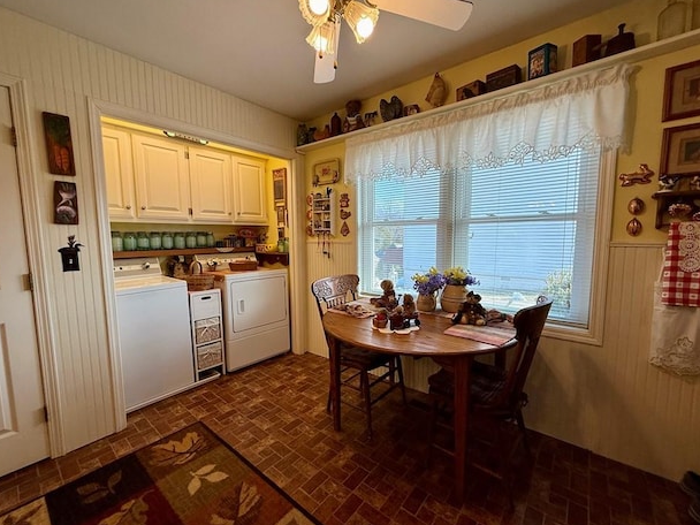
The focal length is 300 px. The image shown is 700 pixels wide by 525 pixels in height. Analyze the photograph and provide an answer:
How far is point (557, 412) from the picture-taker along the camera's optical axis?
6.32 feet

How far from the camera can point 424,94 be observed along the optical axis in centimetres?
240

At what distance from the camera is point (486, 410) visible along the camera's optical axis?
1.49m

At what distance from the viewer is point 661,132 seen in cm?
155

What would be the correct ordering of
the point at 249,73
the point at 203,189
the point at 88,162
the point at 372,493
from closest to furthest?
the point at 372,493 → the point at 88,162 → the point at 249,73 → the point at 203,189

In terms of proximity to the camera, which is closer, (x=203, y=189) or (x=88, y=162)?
(x=88, y=162)

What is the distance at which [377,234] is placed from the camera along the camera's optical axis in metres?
2.87

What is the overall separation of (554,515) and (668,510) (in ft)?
1.83

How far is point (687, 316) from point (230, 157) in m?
3.76

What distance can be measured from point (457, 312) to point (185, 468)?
1.90 meters

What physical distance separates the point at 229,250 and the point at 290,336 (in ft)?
3.96

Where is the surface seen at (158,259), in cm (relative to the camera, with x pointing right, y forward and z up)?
(-191, 303, 3)

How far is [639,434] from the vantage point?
1.67 meters

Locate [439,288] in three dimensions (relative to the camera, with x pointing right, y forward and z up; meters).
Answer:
(0.64, 2.15, -0.19)

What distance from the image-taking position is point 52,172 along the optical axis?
5.88ft

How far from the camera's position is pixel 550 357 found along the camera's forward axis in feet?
6.36

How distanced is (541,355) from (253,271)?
105 inches

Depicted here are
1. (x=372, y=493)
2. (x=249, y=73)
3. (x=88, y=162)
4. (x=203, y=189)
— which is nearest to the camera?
(x=372, y=493)

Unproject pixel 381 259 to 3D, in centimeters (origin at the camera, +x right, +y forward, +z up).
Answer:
(30, 286, 3)

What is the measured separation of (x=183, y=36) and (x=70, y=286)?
66.8 inches

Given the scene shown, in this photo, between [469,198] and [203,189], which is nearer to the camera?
[469,198]

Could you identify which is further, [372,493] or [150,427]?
[150,427]

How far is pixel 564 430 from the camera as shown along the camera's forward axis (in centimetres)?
191
